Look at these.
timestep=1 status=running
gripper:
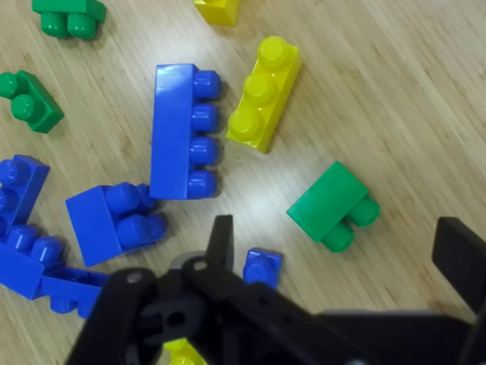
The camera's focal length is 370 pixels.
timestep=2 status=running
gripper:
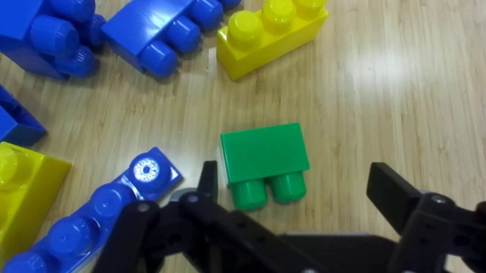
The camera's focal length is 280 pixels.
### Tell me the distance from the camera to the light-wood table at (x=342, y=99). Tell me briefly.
Roughly 26.4 cm.

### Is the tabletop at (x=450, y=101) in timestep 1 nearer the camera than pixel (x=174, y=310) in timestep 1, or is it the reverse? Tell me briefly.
Looks like pixel (x=174, y=310) in timestep 1.

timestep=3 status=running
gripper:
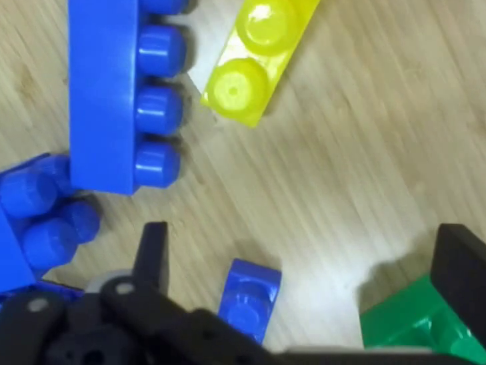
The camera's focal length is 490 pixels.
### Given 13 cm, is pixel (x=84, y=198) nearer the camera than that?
No.

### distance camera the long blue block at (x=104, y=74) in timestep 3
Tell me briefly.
25.6 cm.

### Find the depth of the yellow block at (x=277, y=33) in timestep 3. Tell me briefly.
21.4 cm, roughly.

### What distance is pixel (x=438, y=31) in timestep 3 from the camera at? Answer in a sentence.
Pixel (x=438, y=31) in timestep 3 sits about 25.2 cm away.

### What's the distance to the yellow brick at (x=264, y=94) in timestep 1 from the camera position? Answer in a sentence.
Its depth is about 30.8 cm.

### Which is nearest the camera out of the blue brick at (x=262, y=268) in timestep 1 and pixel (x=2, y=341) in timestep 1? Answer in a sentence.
The blue brick at (x=262, y=268) in timestep 1 is nearer the lens.

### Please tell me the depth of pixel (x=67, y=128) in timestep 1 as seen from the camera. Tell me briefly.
41.7 cm, roughly.

